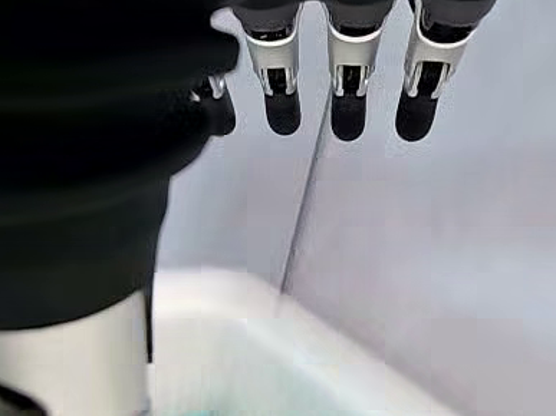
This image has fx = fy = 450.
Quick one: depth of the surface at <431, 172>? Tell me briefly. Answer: 528 millimetres.
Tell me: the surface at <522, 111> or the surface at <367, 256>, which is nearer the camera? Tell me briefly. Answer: the surface at <522, 111>
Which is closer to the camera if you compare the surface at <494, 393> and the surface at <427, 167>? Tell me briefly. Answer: That would be the surface at <494, 393>.
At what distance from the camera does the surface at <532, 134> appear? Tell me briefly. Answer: Around 460 millimetres.
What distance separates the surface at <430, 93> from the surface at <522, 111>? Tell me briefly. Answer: Close to 379 millimetres.
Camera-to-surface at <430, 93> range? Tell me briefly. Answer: The depth is 159 millimetres.
